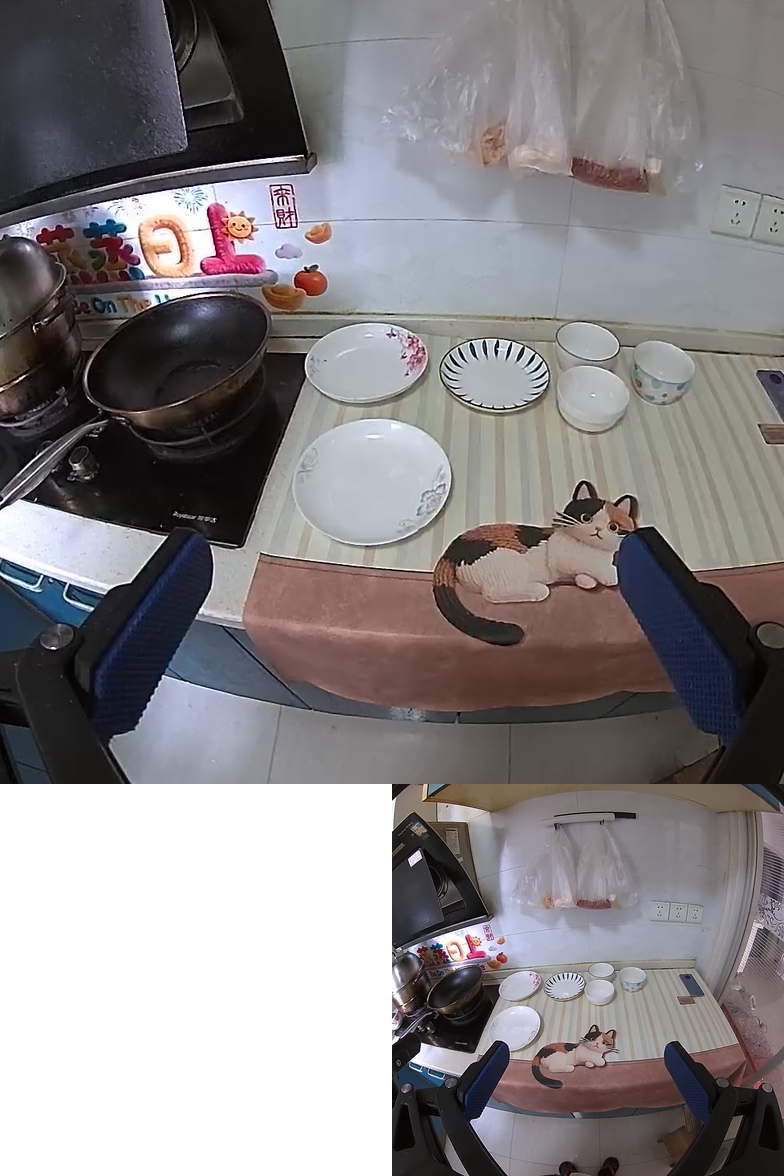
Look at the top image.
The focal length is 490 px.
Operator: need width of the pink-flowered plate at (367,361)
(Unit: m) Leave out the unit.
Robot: 0.210
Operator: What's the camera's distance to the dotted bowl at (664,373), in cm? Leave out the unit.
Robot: 76.9
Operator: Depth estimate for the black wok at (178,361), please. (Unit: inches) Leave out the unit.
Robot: 29.6
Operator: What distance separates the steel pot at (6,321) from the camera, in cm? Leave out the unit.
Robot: 58.0
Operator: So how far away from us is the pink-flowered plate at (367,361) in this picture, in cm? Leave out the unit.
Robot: 85.2
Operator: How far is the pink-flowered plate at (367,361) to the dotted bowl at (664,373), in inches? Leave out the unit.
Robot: 20.3
